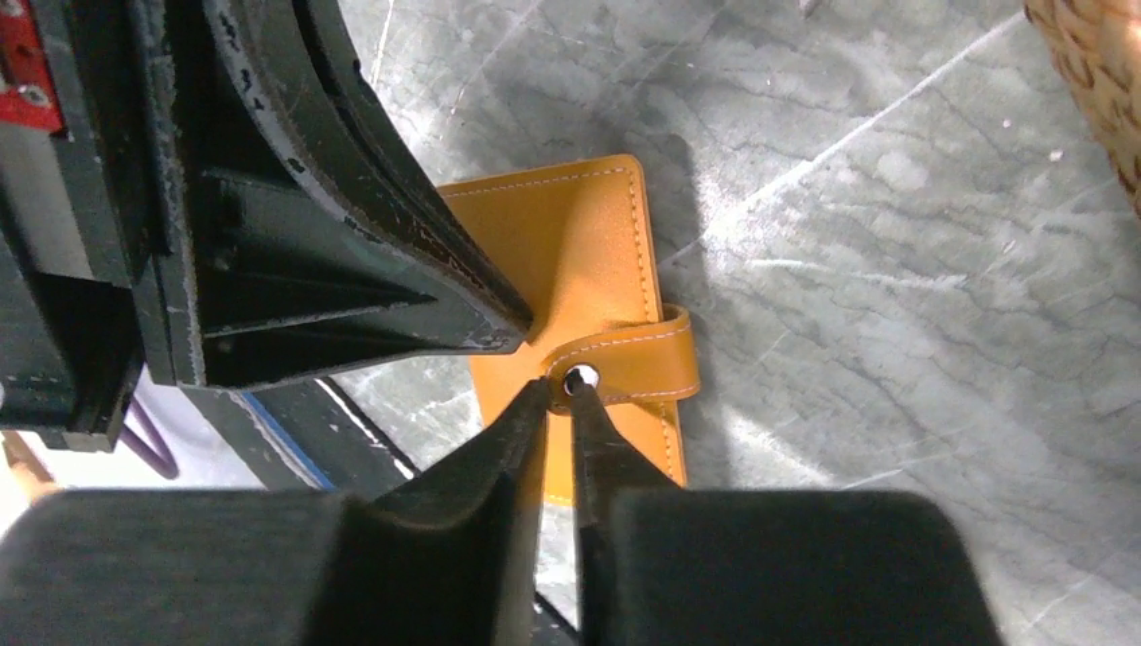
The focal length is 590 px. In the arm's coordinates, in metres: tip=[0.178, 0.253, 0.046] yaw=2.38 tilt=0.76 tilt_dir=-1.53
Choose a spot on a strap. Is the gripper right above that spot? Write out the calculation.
Strap: pixel (643, 357)
Spot straight below the gripper: (570, 385)
Error right in the picture ≈ 0.016 m
Error up in the picture ≈ 0.008 m
Picture right, in the arm's axes = (cos(yaw), sin(yaw)) = (cos(2.38), sin(2.38)) = (-0.724, 0.690)
Picture up, in the arm's axes = (-sin(yaw), cos(yaw)) = (-0.690, -0.724)
Move = error right * picture right + error up * picture up = 0.016 * (-0.724, 0.690) + 0.008 * (-0.690, -0.724) = (-0.017, 0.005) m
Target = tip + move = (0.178, 0.253) + (-0.017, 0.005) = (0.161, 0.258) m
Length of the move = sqrt((-0.017)^2 + 0.005^2) = 0.018 m
Lined up (within 0.02 m)? 0.018 < 0.02, so yes
